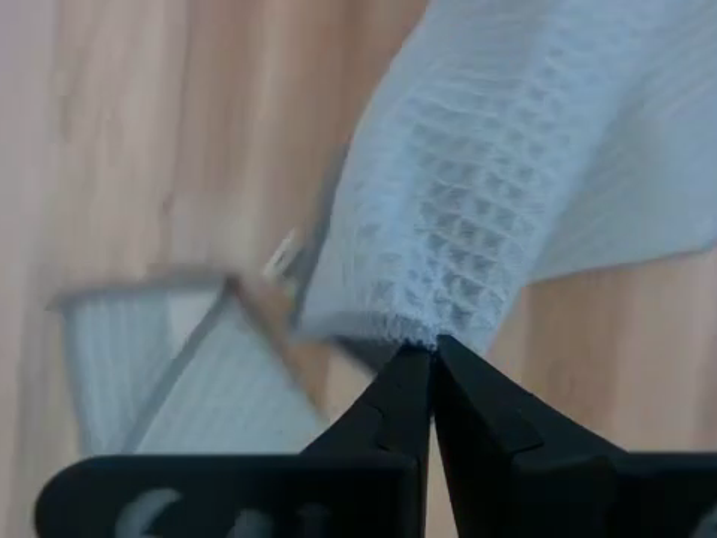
The distance between the lens and the spot at pixel 88,145 is 0.21 m.
The distance between the lens and the spot at pixel 411,220 is 0.12 m.
The distance between the lens and the spot at pixel 187,141 is 0.21 m.
The distance between the lens and the spot at pixel 655,39 is 0.21 m.
The distance between the lens and the spot at pixel 283,287 is 0.21 m.
The distance between the lens and the spot at pixel 232,438 is 0.21 m.
The distance between the lens and the spot at pixel 390,289 is 0.11 m.
